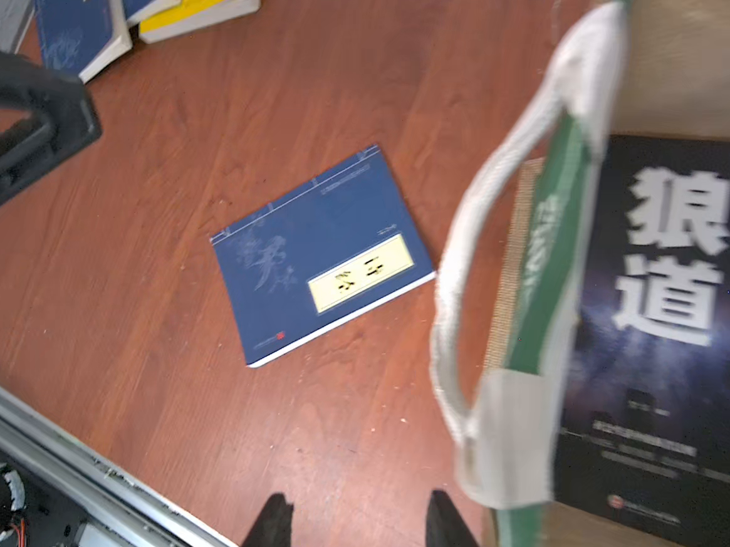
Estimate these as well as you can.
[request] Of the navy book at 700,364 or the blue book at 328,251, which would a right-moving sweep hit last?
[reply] The navy book
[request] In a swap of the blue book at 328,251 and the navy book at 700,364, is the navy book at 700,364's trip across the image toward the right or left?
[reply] Left
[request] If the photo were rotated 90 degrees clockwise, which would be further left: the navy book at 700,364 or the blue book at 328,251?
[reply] The navy book
